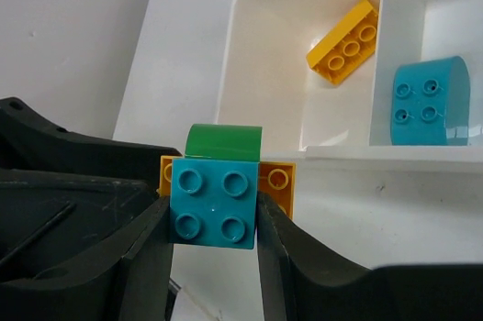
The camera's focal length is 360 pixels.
Question: With fingers that open to 7cm, is the cyan brick seen at (213, 203) too wide for the gripper to close around it?
Answer: No

Question: In the image, is the green rounded brick seen at (224, 141) down or up with respect to the cyan brick seen at (213, 203)?
Answer: Up

Question: What is the camera-frame offset (left/right, up/down, forward/back) of the orange brick seen at (276, 184) relative to the cyan brick seen at (213, 203)?
Answer: Right 2.6cm / up 0.4cm / forward 2.9cm

